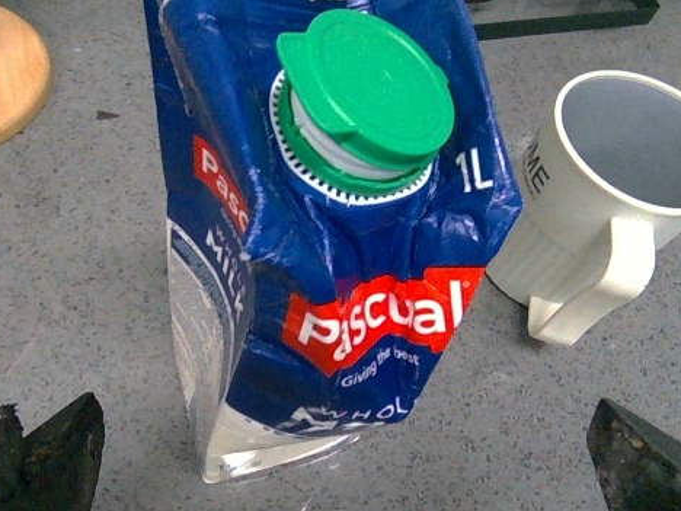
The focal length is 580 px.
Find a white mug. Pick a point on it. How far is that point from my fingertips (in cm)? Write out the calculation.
Where the fingertips would meet: at (345, 416), depth ≈ 10.2 cm
White mug: at (629, 160), depth ≈ 29.2 cm
Forward = object depth − fingertip depth = 29.2 − 10.2 = 19.0 cm
Right of the fingertips ≈ 16.4 cm
Down from the fingertips ≈ -9.5 cm
Total distance = √(forward² + right² + down²) = √(19.0² + 16.4² + (-9.5)²) = 26.8 cm
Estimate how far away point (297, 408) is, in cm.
13.4
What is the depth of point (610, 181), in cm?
30.6
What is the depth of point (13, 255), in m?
0.295
